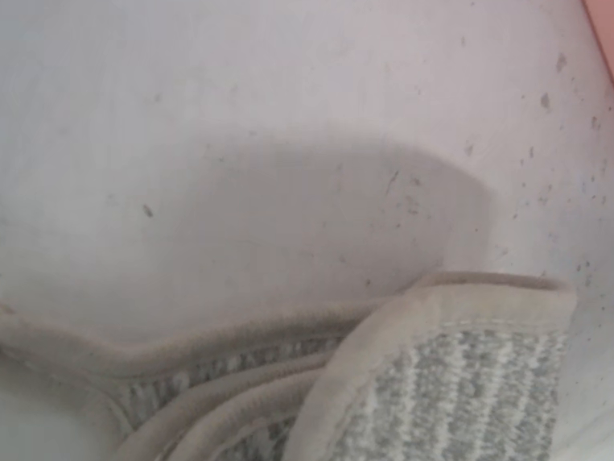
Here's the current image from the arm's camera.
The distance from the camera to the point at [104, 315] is 10 cm.
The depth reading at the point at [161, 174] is 10 cm.
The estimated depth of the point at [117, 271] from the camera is 10 cm.
